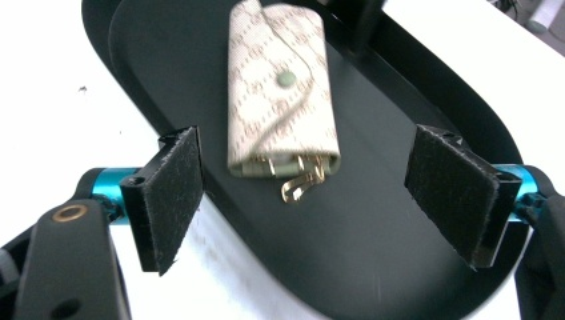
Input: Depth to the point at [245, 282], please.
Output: 15.0 centimetres, roughly.
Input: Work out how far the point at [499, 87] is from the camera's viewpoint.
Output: Estimated at 20.7 centimetres.
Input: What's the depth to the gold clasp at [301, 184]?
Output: That's 16.8 centimetres.
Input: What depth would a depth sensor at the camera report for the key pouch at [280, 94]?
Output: It's about 15.2 centimetres away.
